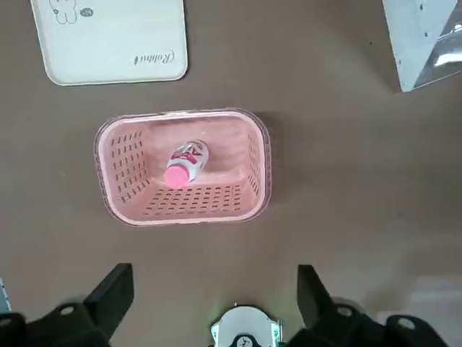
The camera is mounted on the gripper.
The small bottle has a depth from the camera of 490 millimetres.
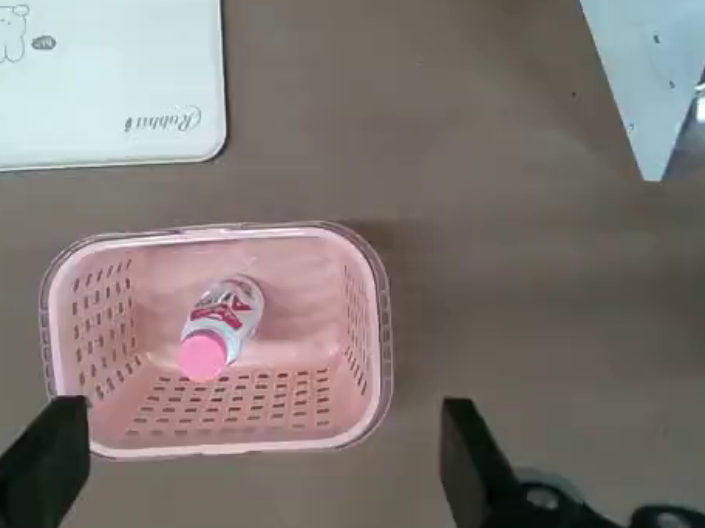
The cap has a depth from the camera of 476 millimetres.
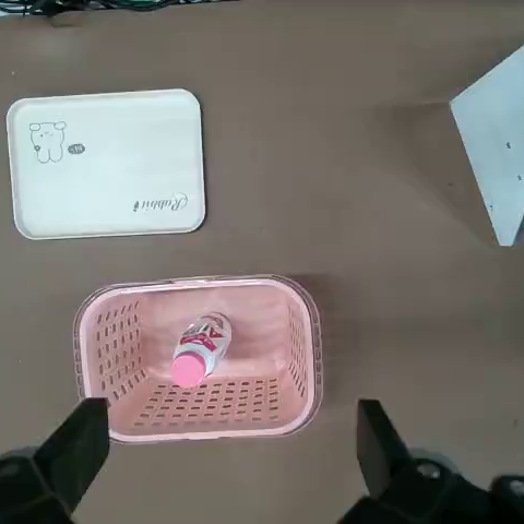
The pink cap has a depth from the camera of 478 millimetres.
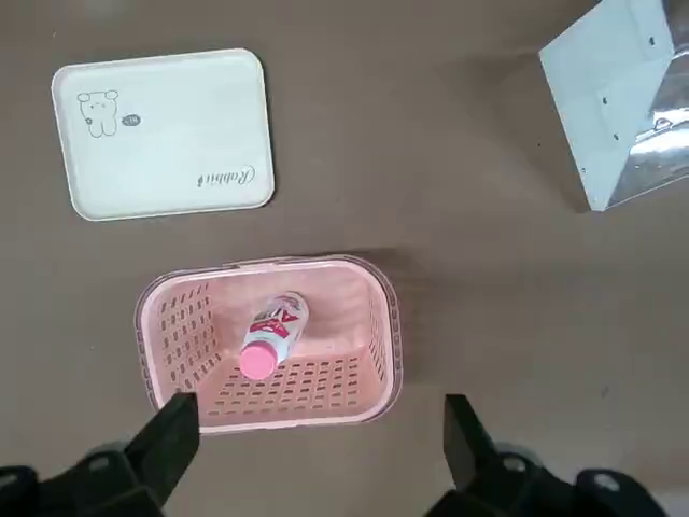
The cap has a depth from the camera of 443 millimetres.
